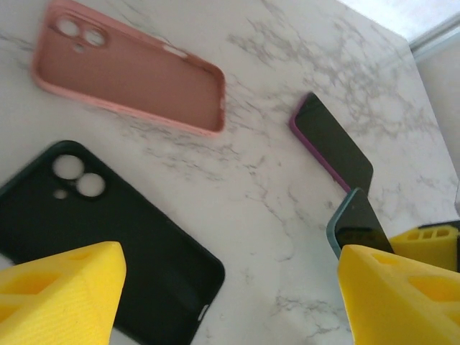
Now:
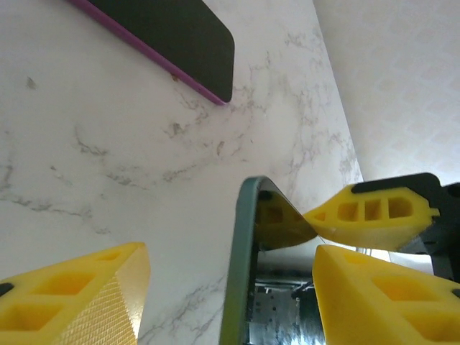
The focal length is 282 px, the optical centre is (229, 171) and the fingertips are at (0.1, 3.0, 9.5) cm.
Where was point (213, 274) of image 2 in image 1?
[334, 300]
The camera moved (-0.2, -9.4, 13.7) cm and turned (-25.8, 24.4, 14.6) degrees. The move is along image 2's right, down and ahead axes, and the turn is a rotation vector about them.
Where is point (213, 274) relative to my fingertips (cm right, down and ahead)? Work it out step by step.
In image 1: (334, 300)
Lens distortion: small
Corrected for the turn = (334, 300) rotated by (25.8, -24.4, -14.6) degrees = (215, 149)
Shift in y = 149 − 274 = -125 px
Pixels from centre = 149 − 171 = -22 px
Depth = (focal length × move down − pixels from centre × move ahead) ÷ shift = (282 × (-9.4) − (-22) × 13.7) ÷ (-125) = (-2650.8 − (-301.4)) ÷ (-125) = -2349.4 ÷ (-125) = 18.8 cm
Right of the camera = (x − centre x) × depth ÷ focal length = (213 − 229) × 18.8 ÷ 282 = -1.1 cm
Down from the camera = (y − centre y) × depth ÷ focal length = (274 − 171) × 18.8 ÷ 282 = 6.9 cm
Offset = (right, down, depth) − fingertips = (-1.1, 6.9, 18.8) − (0.1, 3.0, 9.5) = (-1.2, 3.9, 9.3) cm
Between the fingers? no
